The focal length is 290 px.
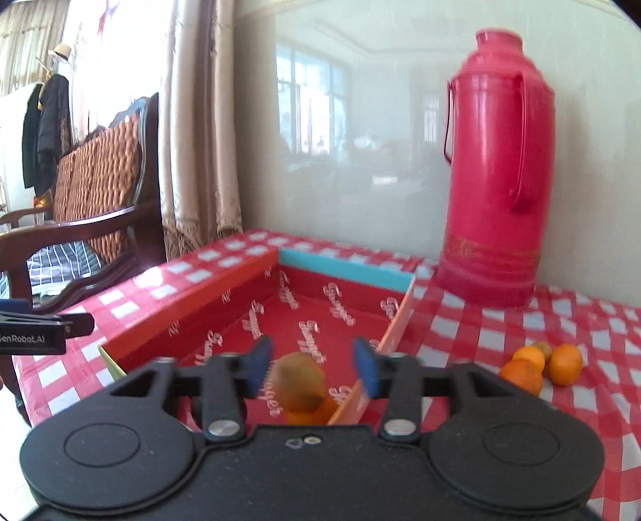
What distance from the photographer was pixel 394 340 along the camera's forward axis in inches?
9.13

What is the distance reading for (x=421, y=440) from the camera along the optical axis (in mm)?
54

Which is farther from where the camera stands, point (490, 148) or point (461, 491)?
point (490, 148)

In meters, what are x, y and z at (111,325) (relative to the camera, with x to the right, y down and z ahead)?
(-0.244, 0.065, 0.298)

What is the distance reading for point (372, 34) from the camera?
41.9cm

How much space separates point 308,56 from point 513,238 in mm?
517

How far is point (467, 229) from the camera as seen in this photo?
333mm

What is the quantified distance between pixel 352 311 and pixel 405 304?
0.310 feet

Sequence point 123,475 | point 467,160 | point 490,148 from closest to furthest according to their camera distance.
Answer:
point 123,475
point 490,148
point 467,160

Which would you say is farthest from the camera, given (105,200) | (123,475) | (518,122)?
(105,200)

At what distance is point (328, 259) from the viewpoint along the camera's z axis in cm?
33.5

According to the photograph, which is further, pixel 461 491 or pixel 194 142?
pixel 194 142

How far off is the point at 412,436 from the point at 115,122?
1277mm

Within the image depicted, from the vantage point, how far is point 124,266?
28.01 inches

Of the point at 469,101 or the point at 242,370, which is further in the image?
the point at 469,101

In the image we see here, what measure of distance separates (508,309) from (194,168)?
64.9cm

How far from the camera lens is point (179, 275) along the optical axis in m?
0.43

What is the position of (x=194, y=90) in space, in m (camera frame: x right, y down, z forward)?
(-0.264, -0.403, 0.537)

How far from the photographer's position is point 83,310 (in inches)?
12.64

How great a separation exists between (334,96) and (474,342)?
49.3 centimetres

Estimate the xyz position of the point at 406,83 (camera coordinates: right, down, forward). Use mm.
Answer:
(162, -330, 429)

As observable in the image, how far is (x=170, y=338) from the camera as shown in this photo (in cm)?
23.5

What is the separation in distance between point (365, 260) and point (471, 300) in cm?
19.1
